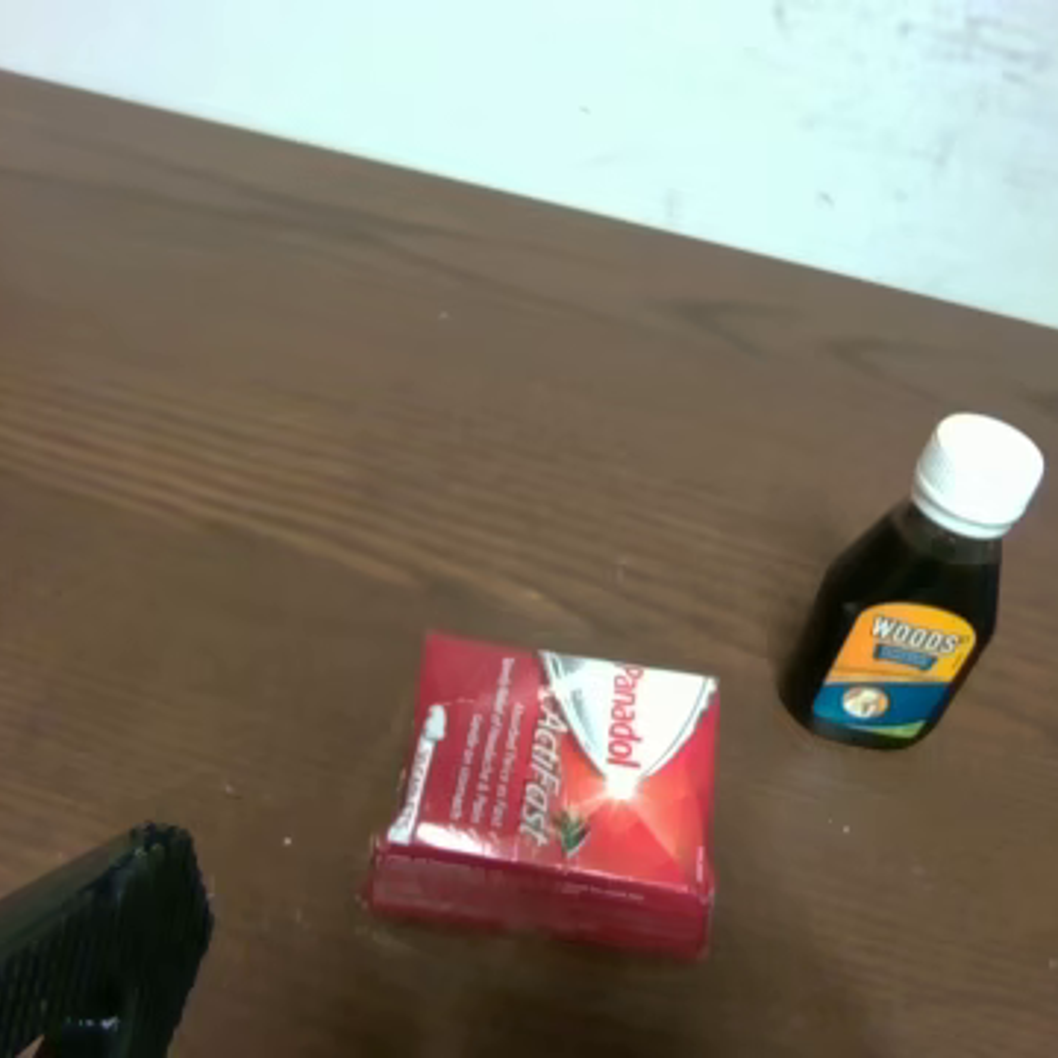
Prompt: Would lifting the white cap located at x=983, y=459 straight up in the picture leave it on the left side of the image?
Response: no

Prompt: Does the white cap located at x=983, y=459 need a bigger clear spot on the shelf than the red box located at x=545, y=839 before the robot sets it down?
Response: no

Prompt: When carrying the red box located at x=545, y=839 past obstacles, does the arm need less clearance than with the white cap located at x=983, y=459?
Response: no

